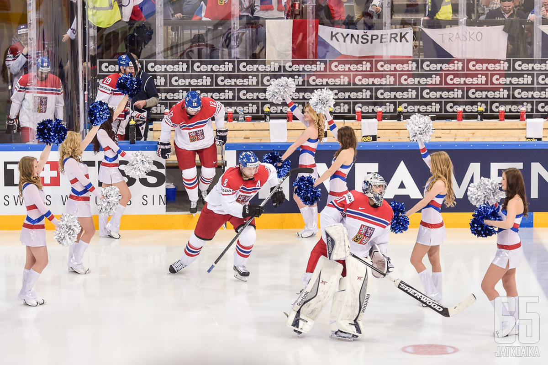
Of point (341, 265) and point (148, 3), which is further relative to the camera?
point (148, 3)

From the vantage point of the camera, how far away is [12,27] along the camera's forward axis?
2945cm

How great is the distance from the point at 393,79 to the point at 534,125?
9.31ft

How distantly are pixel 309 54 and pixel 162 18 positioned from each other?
276cm

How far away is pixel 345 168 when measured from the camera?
19672mm

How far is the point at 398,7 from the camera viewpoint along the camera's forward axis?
26812 millimetres

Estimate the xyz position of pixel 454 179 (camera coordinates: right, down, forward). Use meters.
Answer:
(2.67, -0.04, 21.72)

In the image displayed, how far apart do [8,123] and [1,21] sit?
442 cm

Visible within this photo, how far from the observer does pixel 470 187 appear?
13570 mm

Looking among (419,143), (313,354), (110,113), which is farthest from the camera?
(110,113)

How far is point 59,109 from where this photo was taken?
25469mm

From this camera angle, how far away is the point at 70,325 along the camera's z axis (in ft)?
44.1

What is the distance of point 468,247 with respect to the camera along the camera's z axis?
19750mm

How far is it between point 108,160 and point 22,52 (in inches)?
249

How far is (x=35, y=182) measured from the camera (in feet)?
46.6

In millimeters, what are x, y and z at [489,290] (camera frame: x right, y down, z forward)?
(1860, 931, 12648)

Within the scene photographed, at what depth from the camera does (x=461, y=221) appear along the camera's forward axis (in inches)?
872

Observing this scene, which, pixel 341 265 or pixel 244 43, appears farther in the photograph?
pixel 244 43

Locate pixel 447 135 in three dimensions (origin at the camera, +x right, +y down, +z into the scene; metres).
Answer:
(3.09, -0.83, 26.08)

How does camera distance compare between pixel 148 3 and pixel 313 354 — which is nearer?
pixel 313 354

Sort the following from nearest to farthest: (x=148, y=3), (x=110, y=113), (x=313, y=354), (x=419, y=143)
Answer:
(x=313, y=354) < (x=419, y=143) < (x=110, y=113) < (x=148, y=3)

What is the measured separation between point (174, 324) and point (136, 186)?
8.30 meters

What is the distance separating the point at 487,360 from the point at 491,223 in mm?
1404
